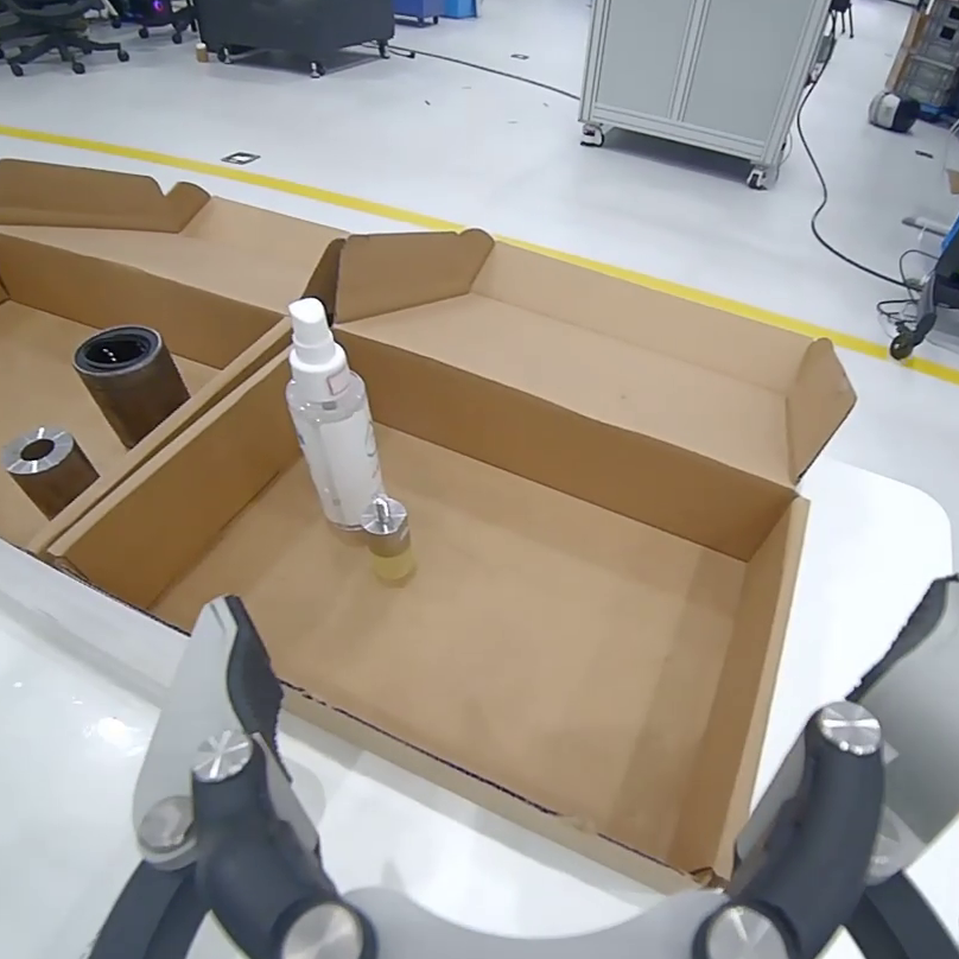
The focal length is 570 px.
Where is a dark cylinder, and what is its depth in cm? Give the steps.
Pixel: (125, 385)
Edges: (95, 402), (170, 354)
Span in the image = √((170 − 95)² + (402 − 354)²) = 89 px
True span ≈ 5.3 cm
Distance from the camera = focal length × true span / span in the image = 570 × 5.3 / 89 = 33.9 cm
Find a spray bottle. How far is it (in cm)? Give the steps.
Pixel: (332, 417)
Edges: (295, 426), (368, 401)
Span in the image = √((368 − 295)² + (426 − 401)²) = 77 px
True span ≈ 4.1 cm
Distance from the camera = focal length × true span / span in the image = 570 × 4.1 / 77 = 30.4 cm
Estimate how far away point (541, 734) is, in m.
0.293
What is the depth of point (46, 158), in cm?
201.4
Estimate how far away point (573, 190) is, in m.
2.187
